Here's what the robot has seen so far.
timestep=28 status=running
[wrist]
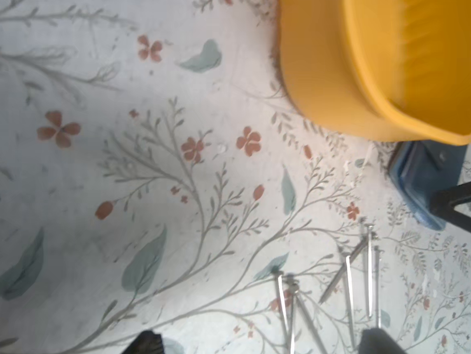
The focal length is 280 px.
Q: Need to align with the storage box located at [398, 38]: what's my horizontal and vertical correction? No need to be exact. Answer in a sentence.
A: The planar move that aligns the end effector with the storage box located at [398, 38] is 13 cm to the right and 9 cm up.
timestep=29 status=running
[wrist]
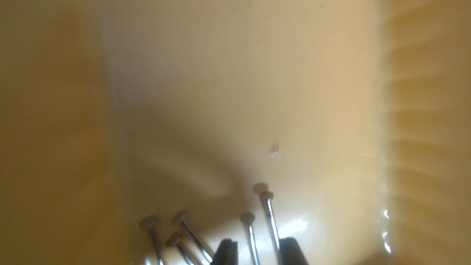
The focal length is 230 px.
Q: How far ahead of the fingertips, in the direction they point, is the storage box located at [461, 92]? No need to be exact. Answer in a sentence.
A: Only counting the approach direction, the storage box located at [461, 92] is forward of the fingertip plane by 3 cm.
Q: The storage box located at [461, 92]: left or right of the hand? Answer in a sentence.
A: The lateral correction needed for the storage box located at [461, 92] is to the right.
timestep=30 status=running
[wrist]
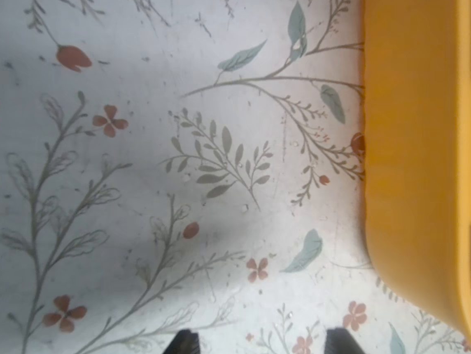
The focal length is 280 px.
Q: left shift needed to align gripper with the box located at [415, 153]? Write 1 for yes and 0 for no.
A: 0
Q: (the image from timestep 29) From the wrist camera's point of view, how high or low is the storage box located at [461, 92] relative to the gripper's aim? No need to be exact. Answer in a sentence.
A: In the gripper frame, the vertical correction needed to align with the storage box located at [461, 92] is 5 cm up.
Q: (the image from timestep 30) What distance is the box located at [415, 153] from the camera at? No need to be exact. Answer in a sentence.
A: The range from the camera to the box located at [415, 153] is 12 cm.
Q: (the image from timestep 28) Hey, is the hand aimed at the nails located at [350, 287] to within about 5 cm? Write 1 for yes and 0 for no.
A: 0
